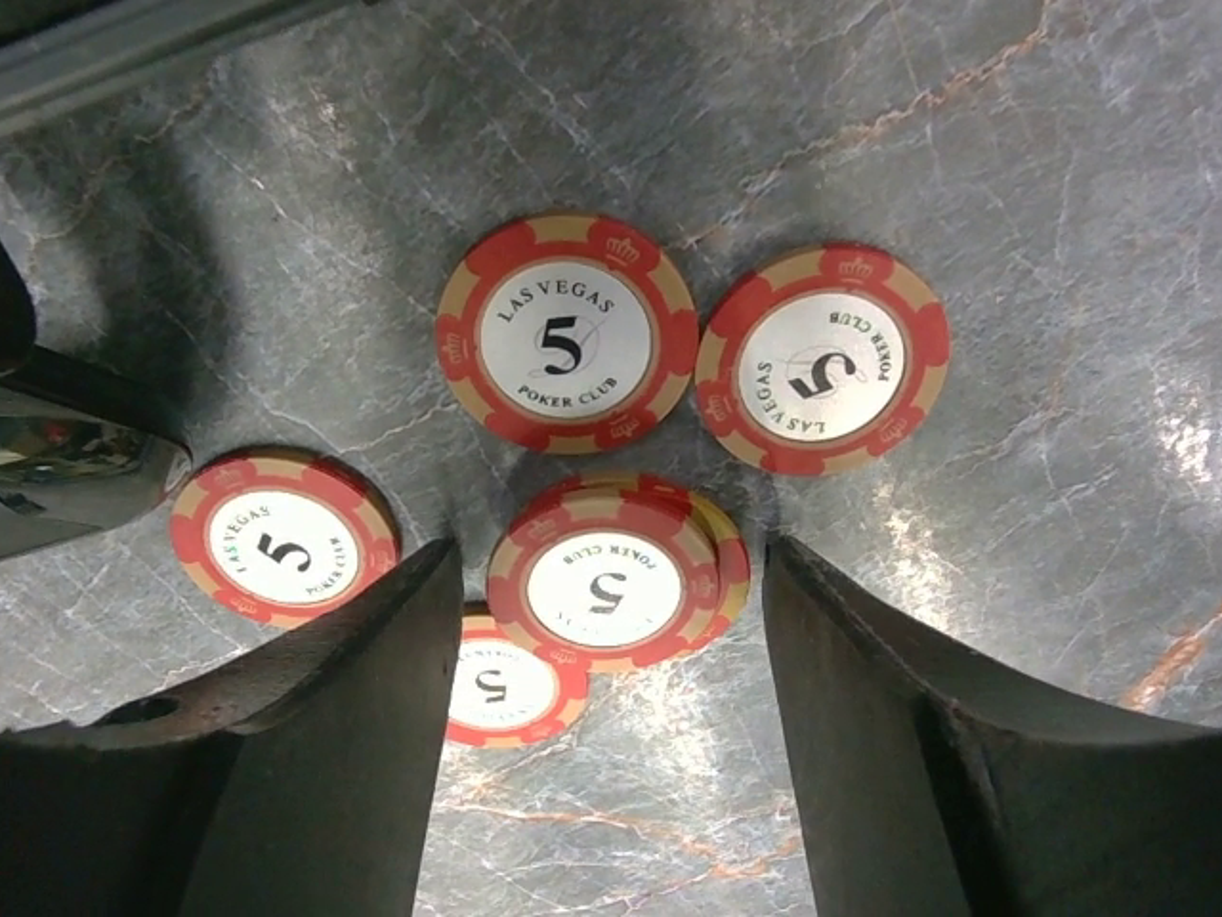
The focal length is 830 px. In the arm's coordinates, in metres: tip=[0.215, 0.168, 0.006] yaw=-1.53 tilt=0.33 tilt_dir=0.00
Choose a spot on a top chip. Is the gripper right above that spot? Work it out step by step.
Top chip: pixel (566, 333)
Spot straight below the gripper: (611, 554)
Gap right in the image ≈ -0.006 m
Gap up in the image ≈ 0.043 m
Image right, in the arm's axes = (cos(yaw), sin(yaw)) = (cos(-1.53), sin(-1.53)) = (0.041, -0.999)
Image up, in the arm's axes = (-sin(yaw), cos(yaw)) = (0.999, 0.041)
Move = gap right × image right + gap up × image up = -0.006 × (0.041, -0.999) + 0.043 × (0.999, 0.041) = (0.043, 0.008) m
Target = tip + move = (0.215, 0.168) + (0.043, 0.008) = (0.258, 0.176) m
Distance to move = √(0.043² + 0.008²) = 0.044 m
Lined up (within 0.02 m)? 0.044 ≥ 0.02, so no
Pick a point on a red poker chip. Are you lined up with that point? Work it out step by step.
Red poker chip: pixel (283, 535)
Spot straight below the gripper: (611, 554)
Gap right in the image ≈ -0.058 m
Gap up in the image ≈ 0.005 m
Image right, in the arm's axes = (cos(yaw), sin(yaw)) = (cos(-1.53), sin(-1.53)) = (0.041, -0.999)
Image up, in the arm's axes = (-sin(yaw), cos(yaw)) = (0.999, 0.041)
Move = gap right × image right + gap up × image up = -0.058 × (0.041, -0.999) + 0.005 × (0.999, 0.041) = (0.003, 0.058) m
Target = tip + move = (0.215, 0.168) + (0.003, 0.058) = (0.218, 0.226) m
Distance to move = √(0.003² + 0.058²) = 0.058 m
Lined up (within 0.02 m)? 0.058 ≥ 0.02, so no
